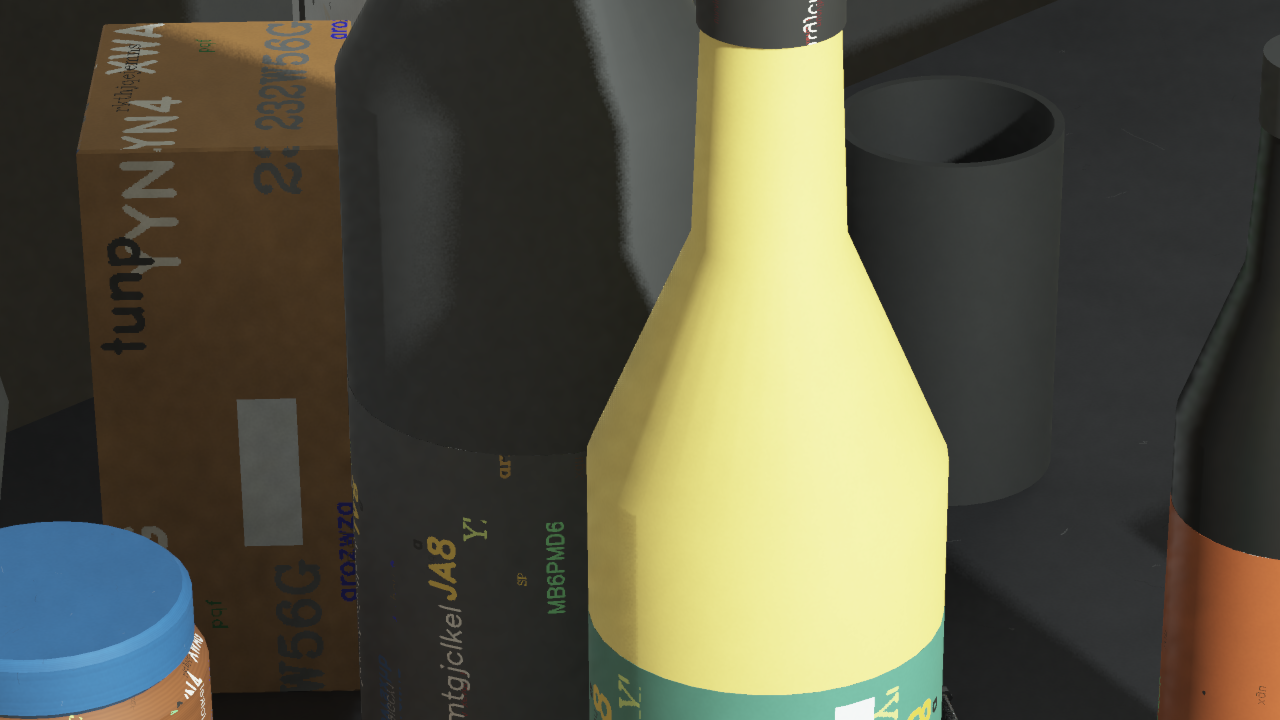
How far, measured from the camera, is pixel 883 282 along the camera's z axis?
4.006ft

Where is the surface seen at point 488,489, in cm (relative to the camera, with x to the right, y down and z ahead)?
(-3.4, 2.9, 95.4)

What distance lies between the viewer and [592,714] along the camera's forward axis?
904mm

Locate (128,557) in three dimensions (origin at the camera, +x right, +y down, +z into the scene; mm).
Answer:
(-116, 45, 956)

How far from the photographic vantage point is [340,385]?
3.649 ft

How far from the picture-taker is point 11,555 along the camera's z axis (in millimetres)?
957

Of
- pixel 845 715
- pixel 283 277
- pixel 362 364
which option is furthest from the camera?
pixel 283 277

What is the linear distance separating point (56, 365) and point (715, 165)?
2.416ft

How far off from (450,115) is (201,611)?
267mm

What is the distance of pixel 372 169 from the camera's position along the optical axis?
3.069ft

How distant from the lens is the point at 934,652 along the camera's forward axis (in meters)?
0.89

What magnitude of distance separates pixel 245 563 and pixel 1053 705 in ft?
0.73

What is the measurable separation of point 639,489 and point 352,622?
299 mm

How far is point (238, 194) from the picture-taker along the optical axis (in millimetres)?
1086

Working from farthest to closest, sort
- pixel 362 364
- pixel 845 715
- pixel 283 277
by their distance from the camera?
1. pixel 283 277
2. pixel 362 364
3. pixel 845 715

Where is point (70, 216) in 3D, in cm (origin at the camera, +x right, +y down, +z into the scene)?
(-20.6, -5.2, 152.3)

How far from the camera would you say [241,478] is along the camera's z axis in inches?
44.24

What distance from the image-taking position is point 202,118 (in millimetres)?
1097

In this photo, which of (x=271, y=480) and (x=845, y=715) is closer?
(x=845, y=715)

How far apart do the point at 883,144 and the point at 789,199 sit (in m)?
0.42

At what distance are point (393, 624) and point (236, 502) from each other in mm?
151

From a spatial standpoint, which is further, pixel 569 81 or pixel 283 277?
pixel 283 277

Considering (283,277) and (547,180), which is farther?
(283,277)
